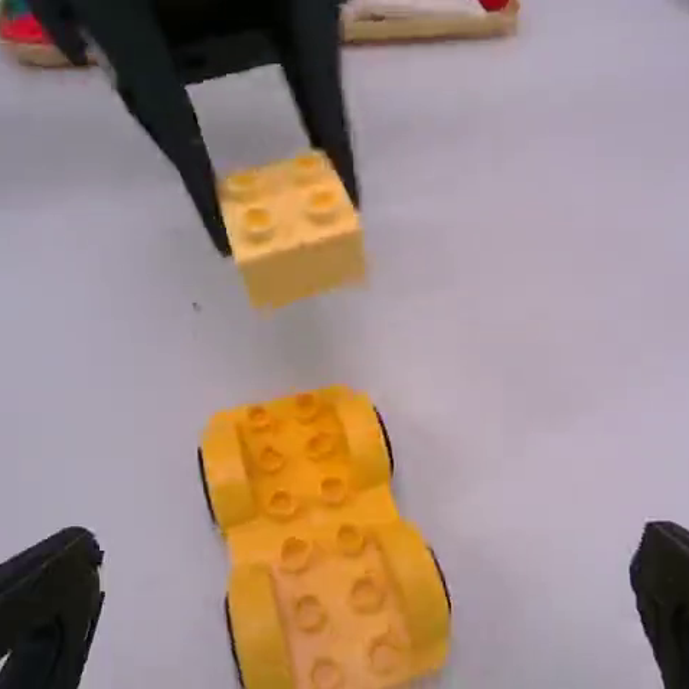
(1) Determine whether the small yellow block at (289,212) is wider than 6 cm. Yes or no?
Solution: no
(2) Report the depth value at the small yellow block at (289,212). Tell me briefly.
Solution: Around 14.1 cm.
